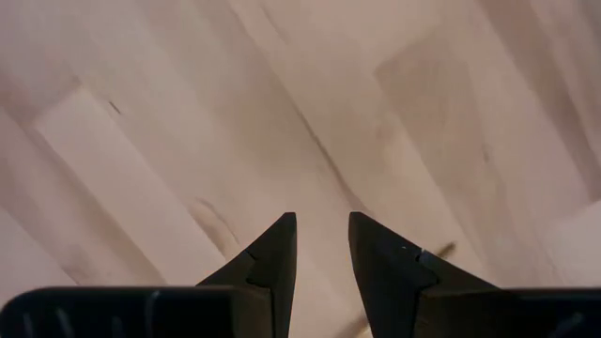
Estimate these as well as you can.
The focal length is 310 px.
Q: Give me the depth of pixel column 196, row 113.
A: 0.172 m
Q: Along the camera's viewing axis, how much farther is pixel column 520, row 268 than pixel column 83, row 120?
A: 0.030 m
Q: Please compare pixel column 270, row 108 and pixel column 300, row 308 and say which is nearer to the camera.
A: pixel column 270, row 108
